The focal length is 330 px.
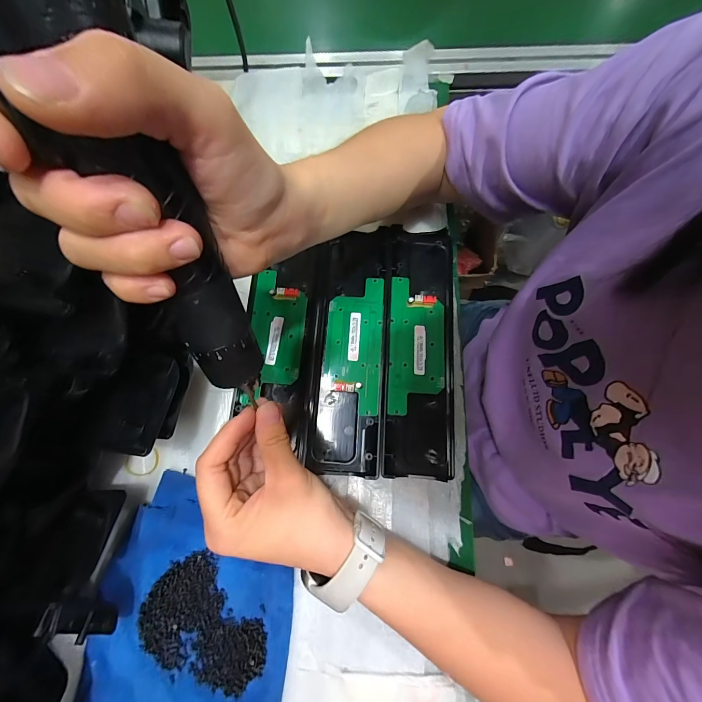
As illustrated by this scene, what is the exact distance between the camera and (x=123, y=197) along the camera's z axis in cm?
10.5

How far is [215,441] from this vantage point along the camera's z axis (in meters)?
0.203

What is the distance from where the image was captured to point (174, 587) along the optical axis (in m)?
0.279

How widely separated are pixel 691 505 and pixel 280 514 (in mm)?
228

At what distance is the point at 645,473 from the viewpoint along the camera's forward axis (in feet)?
0.654

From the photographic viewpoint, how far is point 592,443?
231 mm

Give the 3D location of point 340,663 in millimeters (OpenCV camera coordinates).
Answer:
(-9, 260, 271)

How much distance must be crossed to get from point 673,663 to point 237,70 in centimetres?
68.1

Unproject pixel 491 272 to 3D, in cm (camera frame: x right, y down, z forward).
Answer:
(40.8, -22.9, 94.8)

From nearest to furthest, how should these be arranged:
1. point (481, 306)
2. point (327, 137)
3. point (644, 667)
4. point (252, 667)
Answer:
1. point (644, 667)
2. point (252, 667)
3. point (327, 137)
4. point (481, 306)

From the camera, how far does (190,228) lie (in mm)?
123

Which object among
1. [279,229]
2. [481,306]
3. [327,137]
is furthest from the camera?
[481,306]

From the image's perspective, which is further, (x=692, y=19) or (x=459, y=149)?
(x=459, y=149)

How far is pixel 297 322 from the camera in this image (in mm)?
331

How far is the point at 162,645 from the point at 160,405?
0.695 feet

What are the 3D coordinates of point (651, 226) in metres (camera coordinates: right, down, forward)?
(0.178, -0.074, 0.193)

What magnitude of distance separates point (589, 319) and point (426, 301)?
0.449ft

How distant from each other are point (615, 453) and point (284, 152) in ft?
1.409

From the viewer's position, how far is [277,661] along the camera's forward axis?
269 mm

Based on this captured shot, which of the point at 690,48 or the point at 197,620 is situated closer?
the point at 690,48

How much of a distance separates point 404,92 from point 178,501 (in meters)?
0.515

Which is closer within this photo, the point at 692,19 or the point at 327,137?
the point at 692,19

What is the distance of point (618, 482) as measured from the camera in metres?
0.213
